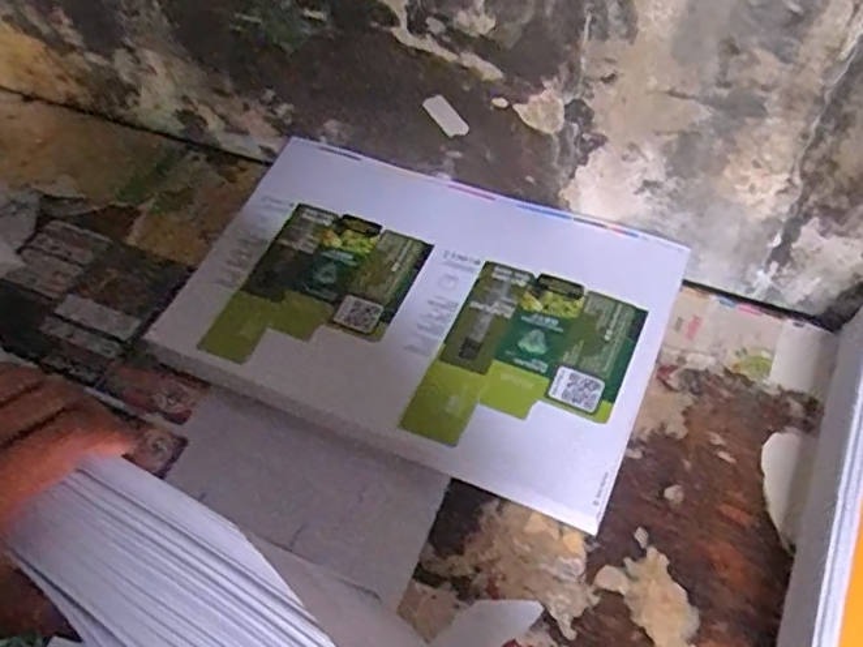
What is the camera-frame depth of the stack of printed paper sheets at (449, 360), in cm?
60.8
